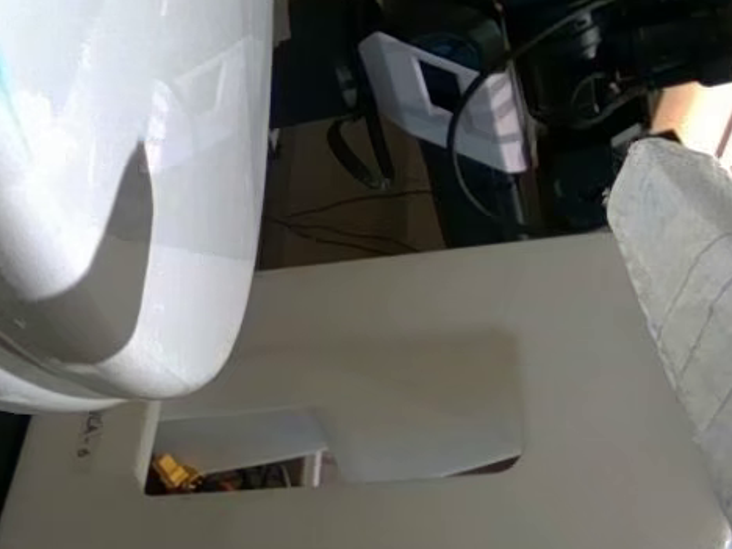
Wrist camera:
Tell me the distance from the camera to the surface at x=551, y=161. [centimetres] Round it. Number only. 69
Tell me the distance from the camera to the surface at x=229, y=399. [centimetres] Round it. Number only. 43
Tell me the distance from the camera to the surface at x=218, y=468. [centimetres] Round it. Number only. 48
